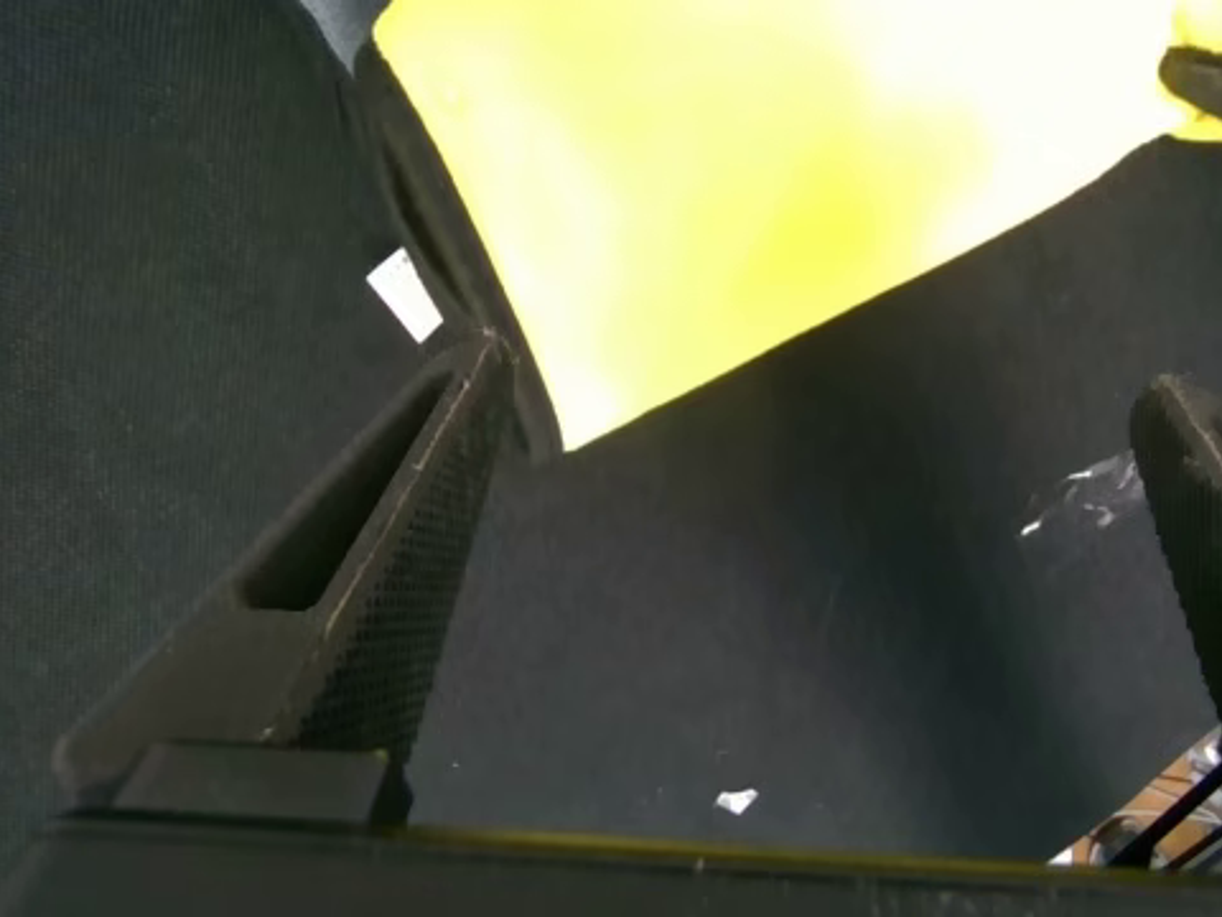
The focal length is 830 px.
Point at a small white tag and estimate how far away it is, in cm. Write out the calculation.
Pixel: (395, 278)
Opposite edges: (384, 264), (435, 327)
Size in the image = sqrt((435 - 384)**2 + (327 - 264)**2) = 81 px
Physical size ~ 2.3 cm
Distance from the camera = focal length * physical size / size in the image = 830 * 2.3 / 81 = 23.6 cm
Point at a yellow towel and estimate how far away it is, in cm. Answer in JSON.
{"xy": [729, 161], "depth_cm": 24.4}
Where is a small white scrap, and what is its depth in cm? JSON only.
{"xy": [734, 801], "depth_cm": 31.5}
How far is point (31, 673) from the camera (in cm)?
24.3
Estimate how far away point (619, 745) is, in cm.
29.7
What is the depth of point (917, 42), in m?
0.247
